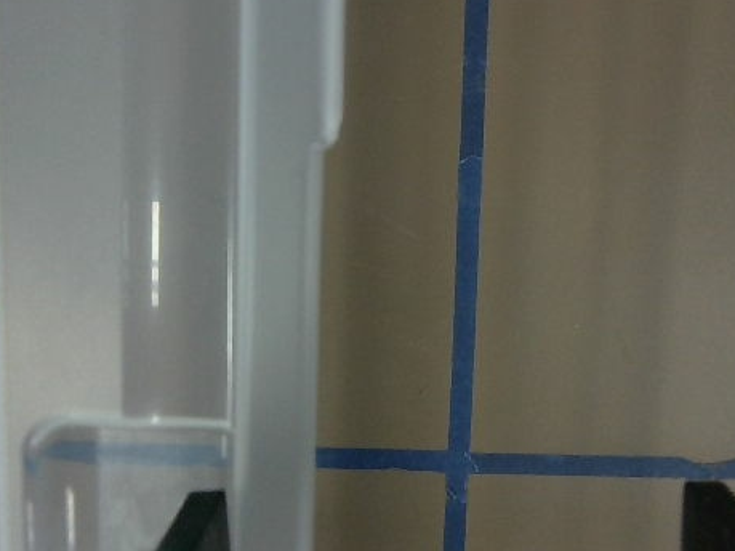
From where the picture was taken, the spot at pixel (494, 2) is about 31 centimetres away.
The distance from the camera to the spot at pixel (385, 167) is 32 centimetres.
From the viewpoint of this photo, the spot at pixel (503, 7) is 31 centimetres away.
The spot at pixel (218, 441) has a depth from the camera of 34 centimetres.
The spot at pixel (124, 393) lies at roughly 34 centimetres from the camera.
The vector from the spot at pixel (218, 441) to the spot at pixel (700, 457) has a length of 22 centimetres.
